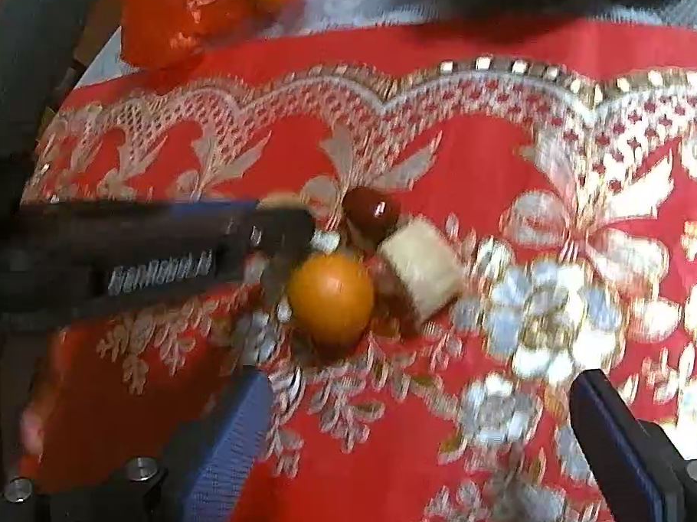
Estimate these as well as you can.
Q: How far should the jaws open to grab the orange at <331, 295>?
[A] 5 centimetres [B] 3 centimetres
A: [B] 3 centimetres
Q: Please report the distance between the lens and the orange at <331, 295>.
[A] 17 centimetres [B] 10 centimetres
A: [A] 17 centimetres
